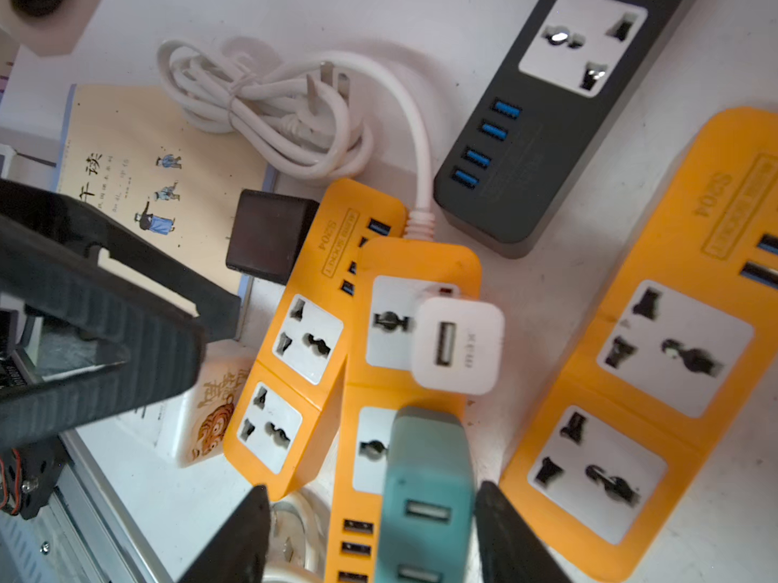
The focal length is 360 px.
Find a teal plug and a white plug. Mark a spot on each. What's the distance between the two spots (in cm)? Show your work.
Teal plug: pixel (428, 487), depth ≈ 10.3 cm
White plug: pixel (460, 328), depth ≈ 10.9 cm
Difference in the image plane ≈ 4.3 cm
Depth difference = 10.9 - 10.3 = 0.6 cm
Distance = sqrt(difference in the image plane^2 + depth difference^2) = sqrt(4.3^2 + 0.6^2) = 4.3 cm
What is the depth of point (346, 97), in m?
0.203
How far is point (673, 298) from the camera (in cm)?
12.8
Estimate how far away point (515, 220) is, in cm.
15.2
